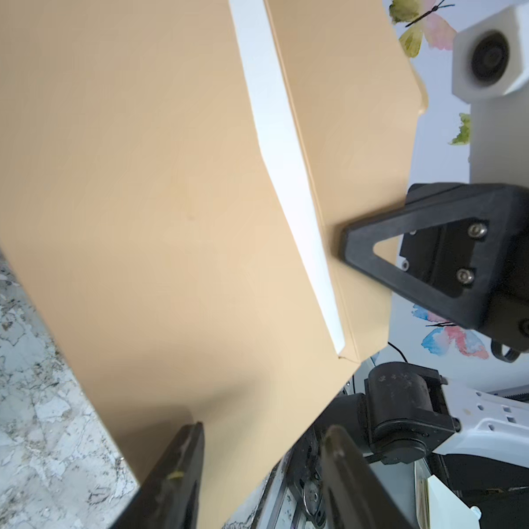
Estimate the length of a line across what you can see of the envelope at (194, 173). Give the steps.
Real size ≈ 13.6 cm
Edge pixels: (18, 276), (401, 52)
Apparent size = √((401 − 18)² + (276 − 52)²) = 444 px
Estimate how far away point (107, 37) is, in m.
0.065
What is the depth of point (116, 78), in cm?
6.7
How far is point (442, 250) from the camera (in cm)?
14.2
